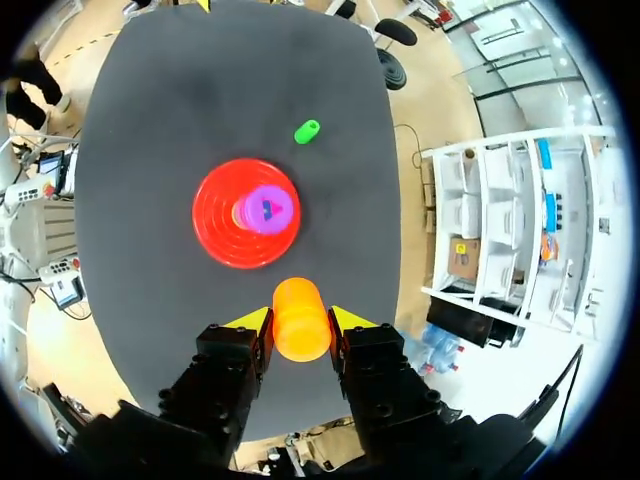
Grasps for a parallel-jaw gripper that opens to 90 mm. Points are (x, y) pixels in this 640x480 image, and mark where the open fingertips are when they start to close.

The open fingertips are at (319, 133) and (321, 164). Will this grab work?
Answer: No

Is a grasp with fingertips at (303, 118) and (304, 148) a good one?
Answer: Yes

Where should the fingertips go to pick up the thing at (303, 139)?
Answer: [[295, 124], [315, 142]]

